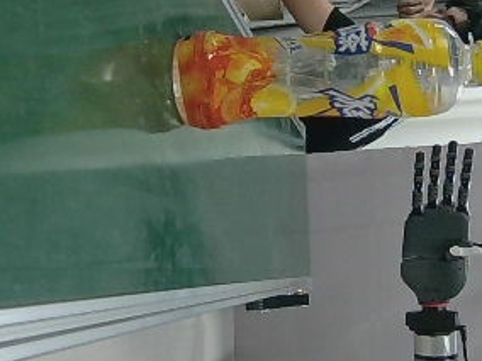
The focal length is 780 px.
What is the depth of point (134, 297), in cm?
41.5
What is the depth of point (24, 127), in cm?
29.4
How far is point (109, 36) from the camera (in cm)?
40.1
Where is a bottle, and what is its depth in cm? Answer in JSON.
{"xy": [403, 68], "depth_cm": 56.0}
